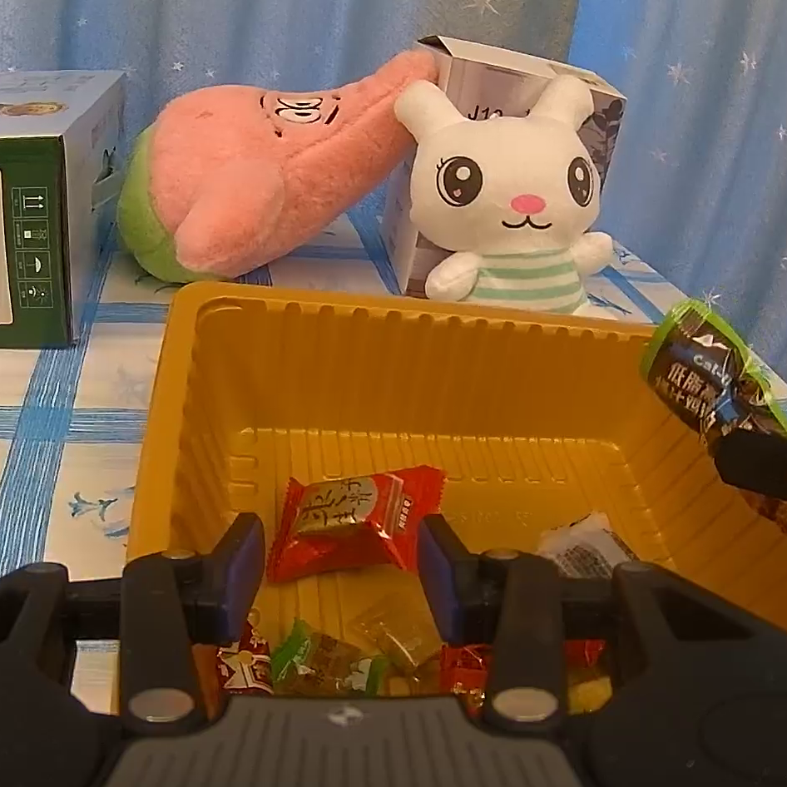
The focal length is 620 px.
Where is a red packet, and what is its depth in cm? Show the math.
Pixel: (344, 524)
Edges: (351, 477), (359, 567)
Size in pixels = √((359 − 351)² + (567 − 477)²) = 90 px
Real size ≈ 3.5 cm
Depth = focal length × real size / size in pixels = 620 × 3.5 / 90 = 24.1 cm
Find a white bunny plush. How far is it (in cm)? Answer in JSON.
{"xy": [506, 194], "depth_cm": 33.5}
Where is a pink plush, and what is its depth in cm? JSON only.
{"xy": [246, 170], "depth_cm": 36.4}
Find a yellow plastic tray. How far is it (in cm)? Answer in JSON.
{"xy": [542, 423], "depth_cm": 32.4}
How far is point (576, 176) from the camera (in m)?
0.336
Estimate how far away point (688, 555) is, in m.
0.266
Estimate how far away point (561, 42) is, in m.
0.537
